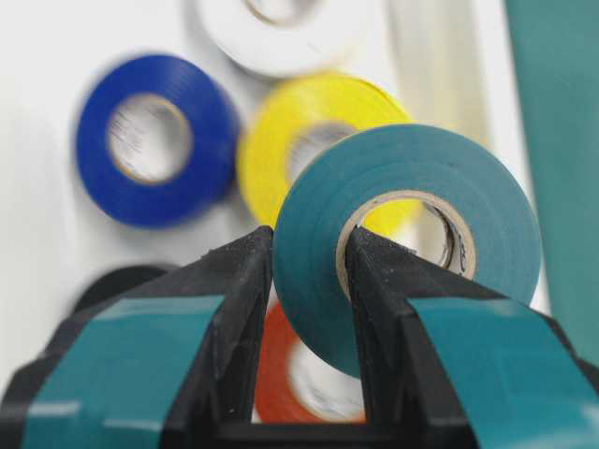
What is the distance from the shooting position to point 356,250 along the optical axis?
0.431ft

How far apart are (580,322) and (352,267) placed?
0.462 ft

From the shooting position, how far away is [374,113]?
9.14 inches

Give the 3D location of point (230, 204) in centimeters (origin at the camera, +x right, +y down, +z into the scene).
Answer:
(-2.6, -0.7, 26.3)

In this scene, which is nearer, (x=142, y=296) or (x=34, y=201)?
(x=142, y=296)

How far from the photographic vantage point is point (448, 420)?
67 millimetres

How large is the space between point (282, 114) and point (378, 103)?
1.51 inches

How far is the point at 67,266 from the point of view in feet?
0.913

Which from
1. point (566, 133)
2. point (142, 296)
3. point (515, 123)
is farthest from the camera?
point (566, 133)

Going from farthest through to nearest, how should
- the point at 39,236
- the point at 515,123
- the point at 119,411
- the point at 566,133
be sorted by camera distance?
the point at 39,236 → the point at 566,133 → the point at 515,123 → the point at 119,411

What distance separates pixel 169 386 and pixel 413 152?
0.090 m

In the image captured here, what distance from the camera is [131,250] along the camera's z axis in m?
0.272

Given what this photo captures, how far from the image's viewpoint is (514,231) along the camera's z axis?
142 millimetres

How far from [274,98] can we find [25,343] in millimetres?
164

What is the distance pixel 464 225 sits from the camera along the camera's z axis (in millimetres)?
143

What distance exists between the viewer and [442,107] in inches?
9.66

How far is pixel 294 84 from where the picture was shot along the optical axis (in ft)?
0.780

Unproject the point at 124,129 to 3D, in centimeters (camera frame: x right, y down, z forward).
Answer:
(-7.1, -3.9, 25.6)

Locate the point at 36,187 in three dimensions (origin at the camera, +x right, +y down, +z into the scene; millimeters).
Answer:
(-121, -16, 283)

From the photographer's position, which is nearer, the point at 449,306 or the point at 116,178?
the point at 449,306

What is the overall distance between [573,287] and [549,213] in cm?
3.1

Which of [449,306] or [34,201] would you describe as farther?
[34,201]

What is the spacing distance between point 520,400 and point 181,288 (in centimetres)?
6.4
